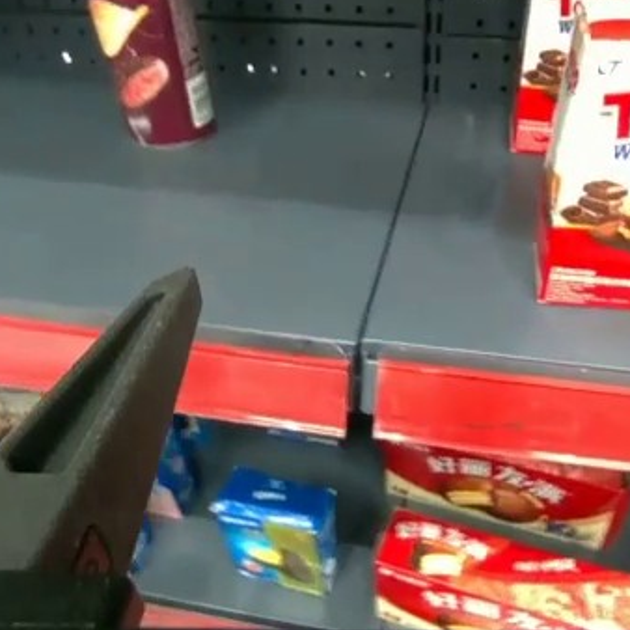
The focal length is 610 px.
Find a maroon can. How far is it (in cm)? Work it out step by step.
Location: (138, 2)
Edges: (113, 63), (196, 44)
Size in the image = sqrt((196 - 113)**2 + (63 - 44)**2) = 85 px
True size ~ 5.8 cm
Depth = focal length * true size / size in the image = 610 * 5.8 / 85 = 41.6 cm
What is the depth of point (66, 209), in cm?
39.0
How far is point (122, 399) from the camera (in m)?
0.087
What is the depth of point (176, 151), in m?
0.441
